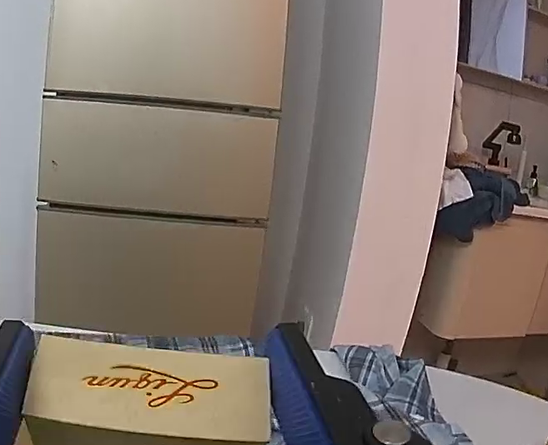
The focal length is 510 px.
Which one is farther, camera-wise: the spot at x=330, y=121 or the spot at x=243, y=139? spot at x=330, y=121
How far does the camera sit from the spot at x=203, y=428? In meters, please. Digits only. 0.11
What is the depth value of the spot at x=361, y=133? In meters, please. Digits only. 1.31
please estimate depth for the spot at x=371, y=82
In meters, please. Digits only. 1.27
From where this photo was taken, how far away is the spot at x=529, y=87? In meters, please. Digits only. 1.82
What's the 3D distance the spot at x=361, y=133 to the spot at x=203, y=428? In meters, please. Digits only. 1.26
What's the z-distance of the spot at x=18, y=252 from the camera? In meters, please. Digits only. 1.54
What is the Euclidean distance between the spot at x=243, y=139 and the spot at x=18, y=252? In meters, please. Digits only. 0.92
